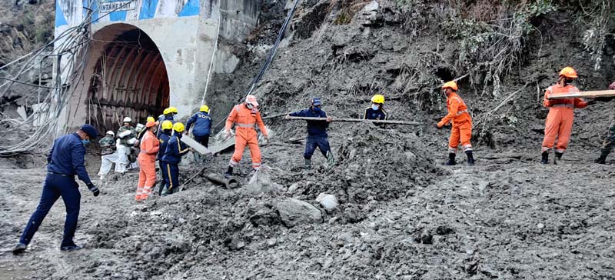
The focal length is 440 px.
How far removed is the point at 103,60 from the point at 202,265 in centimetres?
1154

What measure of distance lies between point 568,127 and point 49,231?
7485mm

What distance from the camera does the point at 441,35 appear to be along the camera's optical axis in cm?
971

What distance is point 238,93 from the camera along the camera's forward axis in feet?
38.7

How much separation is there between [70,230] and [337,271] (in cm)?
337

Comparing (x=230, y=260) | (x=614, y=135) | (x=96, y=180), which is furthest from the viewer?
(x=96, y=180)

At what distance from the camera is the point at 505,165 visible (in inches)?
268

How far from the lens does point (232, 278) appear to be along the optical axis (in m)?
4.06

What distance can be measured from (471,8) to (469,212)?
645 cm

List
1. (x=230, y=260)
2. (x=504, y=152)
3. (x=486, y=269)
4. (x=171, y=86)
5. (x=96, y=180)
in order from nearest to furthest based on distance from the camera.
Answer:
(x=486, y=269) < (x=230, y=260) < (x=504, y=152) < (x=96, y=180) < (x=171, y=86)

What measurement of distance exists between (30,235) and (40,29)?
15552mm

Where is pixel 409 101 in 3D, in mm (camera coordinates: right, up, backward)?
(2163, 824, -9273)

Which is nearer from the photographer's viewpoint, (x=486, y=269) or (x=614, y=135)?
(x=486, y=269)

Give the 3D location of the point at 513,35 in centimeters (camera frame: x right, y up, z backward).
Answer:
(410, 207, -868)

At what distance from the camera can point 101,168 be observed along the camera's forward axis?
9.92 m

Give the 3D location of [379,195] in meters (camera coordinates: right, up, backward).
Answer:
(0.91, -0.70, -5.52)

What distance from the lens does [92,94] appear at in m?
14.2

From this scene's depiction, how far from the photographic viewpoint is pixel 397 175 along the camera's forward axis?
5914 millimetres

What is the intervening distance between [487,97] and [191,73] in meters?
7.13

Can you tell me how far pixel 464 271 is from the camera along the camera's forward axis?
346 cm

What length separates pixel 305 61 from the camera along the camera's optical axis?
11.1 meters

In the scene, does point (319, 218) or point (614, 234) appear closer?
point (614, 234)

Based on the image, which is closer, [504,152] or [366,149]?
[366,149]
